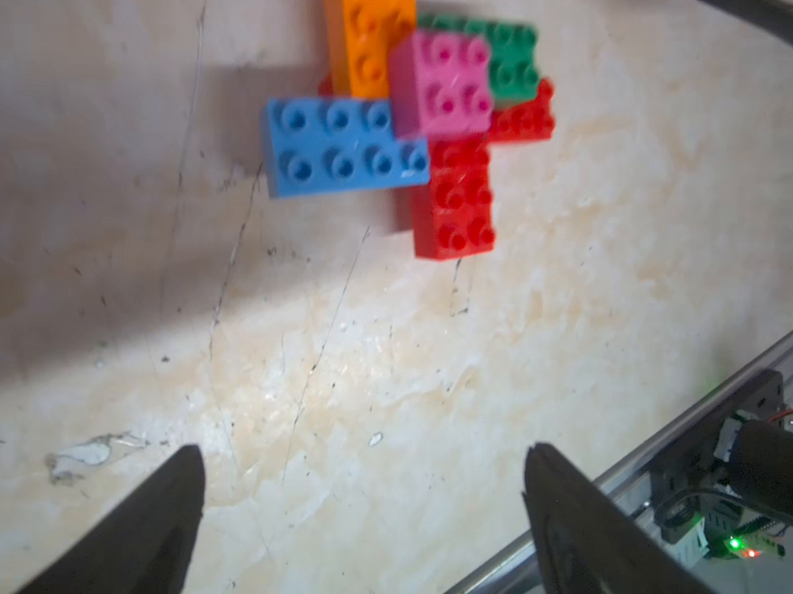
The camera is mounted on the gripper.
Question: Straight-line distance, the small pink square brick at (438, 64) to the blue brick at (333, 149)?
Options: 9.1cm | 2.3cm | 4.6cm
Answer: 4.6cm

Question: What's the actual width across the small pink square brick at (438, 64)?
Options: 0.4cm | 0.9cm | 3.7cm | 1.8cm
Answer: 3.7cm

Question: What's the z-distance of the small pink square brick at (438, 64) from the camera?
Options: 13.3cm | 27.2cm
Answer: 13.3cm

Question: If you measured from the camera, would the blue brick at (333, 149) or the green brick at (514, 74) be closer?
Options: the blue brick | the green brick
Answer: the blue brick

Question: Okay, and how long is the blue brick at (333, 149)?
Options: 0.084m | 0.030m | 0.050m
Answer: 0.050m

